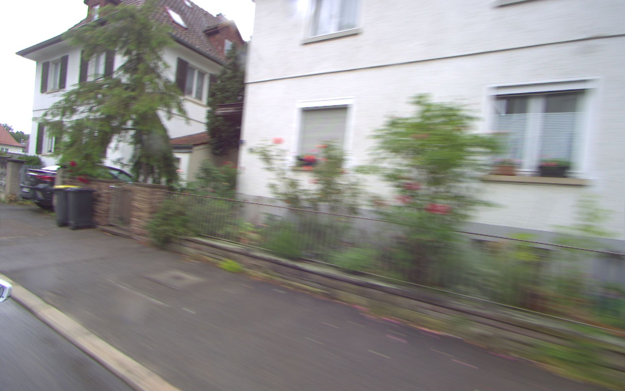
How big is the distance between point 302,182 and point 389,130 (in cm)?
382

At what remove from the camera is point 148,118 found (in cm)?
778

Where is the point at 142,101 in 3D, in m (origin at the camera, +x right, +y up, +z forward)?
(-3.91, 2.26, 7.31)

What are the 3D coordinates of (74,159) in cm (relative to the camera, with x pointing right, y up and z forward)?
(-536, 97, 720)

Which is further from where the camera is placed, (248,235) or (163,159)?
(163,159)

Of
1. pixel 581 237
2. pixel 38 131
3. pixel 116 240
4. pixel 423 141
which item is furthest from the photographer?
pixel 38 131

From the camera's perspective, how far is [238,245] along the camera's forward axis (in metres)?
5.77

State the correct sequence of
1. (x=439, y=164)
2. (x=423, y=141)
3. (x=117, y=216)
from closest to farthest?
(x=439, y=164), (x=423, y=141), (x=117, y=216)

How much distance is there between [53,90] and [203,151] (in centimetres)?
1089

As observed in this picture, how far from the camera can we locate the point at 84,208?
24.0 feet

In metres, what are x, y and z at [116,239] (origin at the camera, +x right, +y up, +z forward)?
(-4.16, -0.71, 6.77)

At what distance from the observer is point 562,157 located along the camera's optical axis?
5685 millimetres

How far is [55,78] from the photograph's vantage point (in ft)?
55.9

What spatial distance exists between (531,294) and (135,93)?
881cm

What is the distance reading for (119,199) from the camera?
24.9 feet

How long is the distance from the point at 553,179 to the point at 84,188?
33.3 feet

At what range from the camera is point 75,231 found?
23.6 ft

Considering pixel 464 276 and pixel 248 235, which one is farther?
pixel 248 235

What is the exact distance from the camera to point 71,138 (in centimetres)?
739

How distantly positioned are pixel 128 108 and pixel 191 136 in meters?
7.99

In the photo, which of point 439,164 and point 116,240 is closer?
point 439,164

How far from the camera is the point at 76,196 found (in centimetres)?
717

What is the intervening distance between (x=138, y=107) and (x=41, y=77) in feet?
50.8
